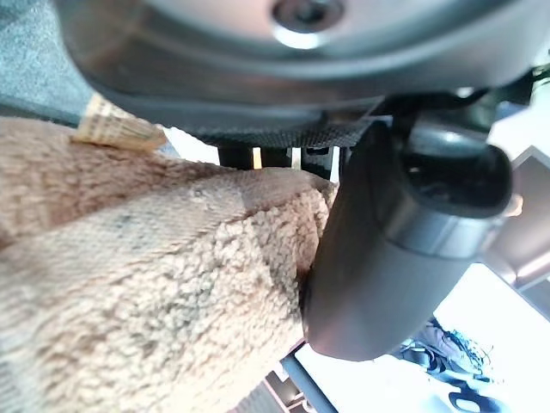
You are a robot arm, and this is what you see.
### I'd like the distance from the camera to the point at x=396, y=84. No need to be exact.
5cm.

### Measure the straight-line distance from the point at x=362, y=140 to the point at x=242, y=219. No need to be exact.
4cm.

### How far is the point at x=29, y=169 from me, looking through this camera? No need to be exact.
6cm.

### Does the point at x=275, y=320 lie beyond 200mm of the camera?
Nope.

